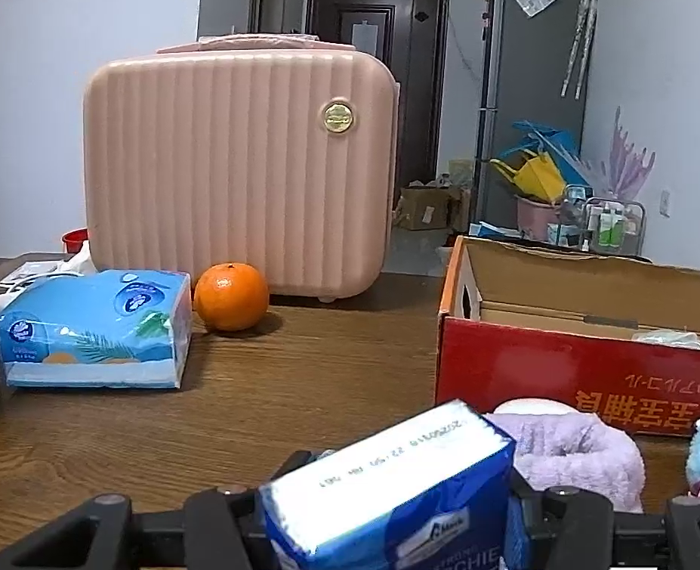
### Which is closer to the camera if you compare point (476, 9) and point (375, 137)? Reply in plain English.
Of point (476, 9) and point (375, 137), the lower depth value goes to point (375, 137).

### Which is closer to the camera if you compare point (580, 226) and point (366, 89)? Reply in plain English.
Of point (580, 226) and point (366, 89), the lower depth value goes to point (366, 89).

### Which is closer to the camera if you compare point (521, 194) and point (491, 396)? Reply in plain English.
Of point (521, 194) and point (491, 396), the lower depth value goes to point (491, 396).

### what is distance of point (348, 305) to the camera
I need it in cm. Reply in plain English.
Measured from the camera, point (348, 305) is 54.4 cm away.

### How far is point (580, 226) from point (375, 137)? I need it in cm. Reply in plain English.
From point (580, 226) to point (375, 137) it is 174.7 cm.

